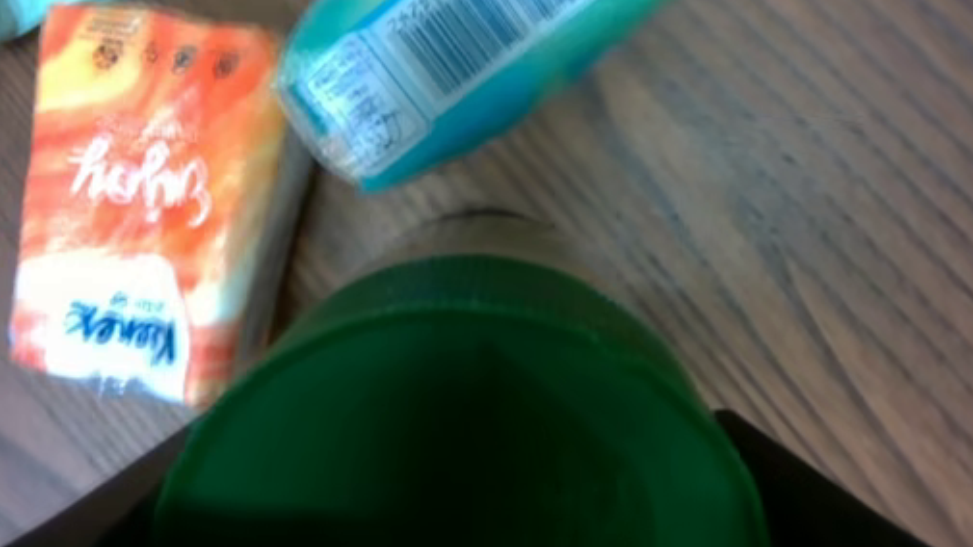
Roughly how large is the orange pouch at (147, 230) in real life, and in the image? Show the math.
Actual size ≈ 7.3 cm
Edges: (130, 385), (171, 16)
Size in pixels = sqrt((171 - 130)^2 + (385 - 16)^2) = 371 px
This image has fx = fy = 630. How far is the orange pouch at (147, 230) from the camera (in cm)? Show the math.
Depth = focal length * actual size / size in pixels = 630 * 7.3 / 371 = 12.4 cm
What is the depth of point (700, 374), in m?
0.144
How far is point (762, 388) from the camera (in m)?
0.143
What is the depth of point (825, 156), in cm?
13.8
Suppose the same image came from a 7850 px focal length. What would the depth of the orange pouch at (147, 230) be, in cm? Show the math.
Depth = focal length * actual size / size in pixels = 7850 * 7.3 / 371 = 154.5 cm
